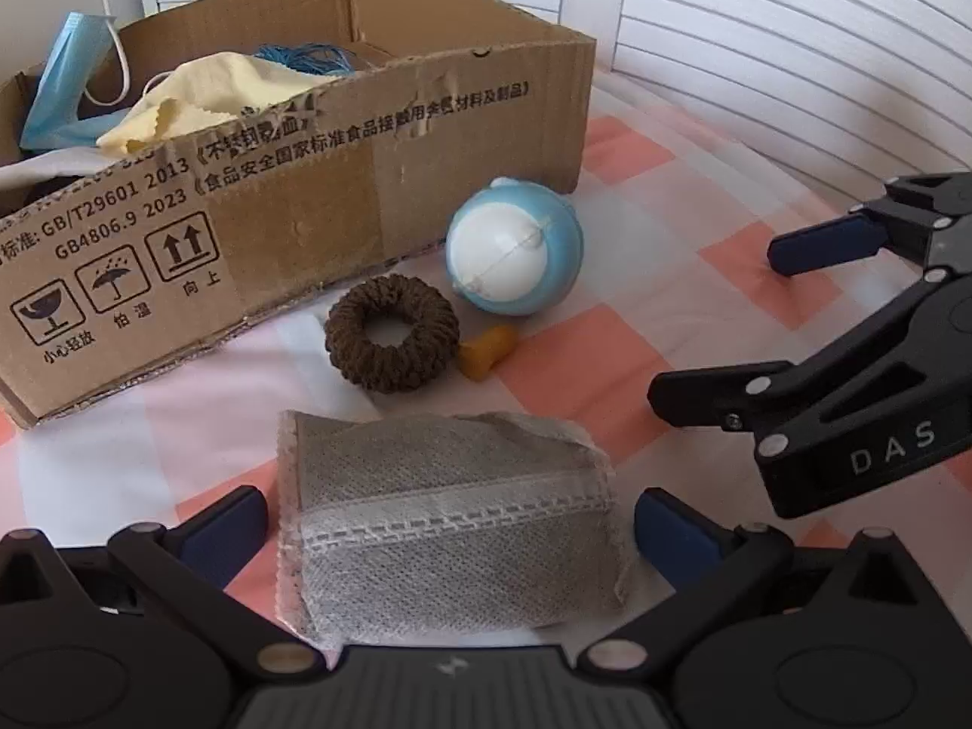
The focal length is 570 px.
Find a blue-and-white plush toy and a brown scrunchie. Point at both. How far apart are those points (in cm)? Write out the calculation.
Blue-and-white plush toy: pixel (515, 241), depth ≈ 16.6 cm
Brown scrunchie: pixel (367, 364), depth ≈ 16.4 cm
Offset in the image plane ≈ 5.7 cm
Depth offset = 16.6 − 16.4 = 0.2 cm
Total distance = √(offset in the image plane² + depth offset²) = √(5.7² + 0.2²) = 5.7 cm
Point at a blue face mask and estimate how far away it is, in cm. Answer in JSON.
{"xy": [53, 126], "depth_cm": 24.3}
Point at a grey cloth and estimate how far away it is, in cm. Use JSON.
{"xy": [422, 524], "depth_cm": 12.9}
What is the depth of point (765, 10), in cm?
29.5
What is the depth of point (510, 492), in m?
0.134
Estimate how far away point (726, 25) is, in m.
0.321
